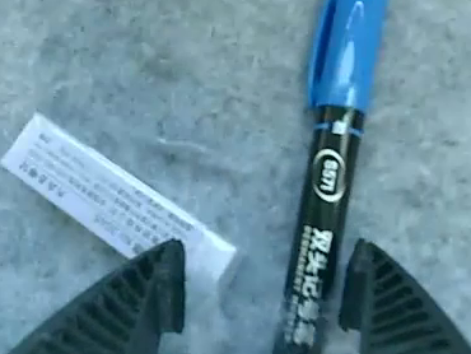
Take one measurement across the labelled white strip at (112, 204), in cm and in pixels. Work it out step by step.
Actual span ≈ 6.7 cm
Opposite edges: (15, 139), (224, 280)
Span in the image = √((224 - 15)² + (280 - 139)²) = 252 px
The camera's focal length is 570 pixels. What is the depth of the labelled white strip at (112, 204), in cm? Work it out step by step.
Distance from the camera = focal length × actual span / span in the image = 570 × 6.7 / 252 = 15.2 cm
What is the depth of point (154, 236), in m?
0.140
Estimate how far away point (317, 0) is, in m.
0.148
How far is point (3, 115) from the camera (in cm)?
15.8
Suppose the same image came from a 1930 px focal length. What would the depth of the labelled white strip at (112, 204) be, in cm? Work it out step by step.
Distance from the camera = focal length × actual span / span in the image = 1930 × 6.7 / 252 = 51.3 cm
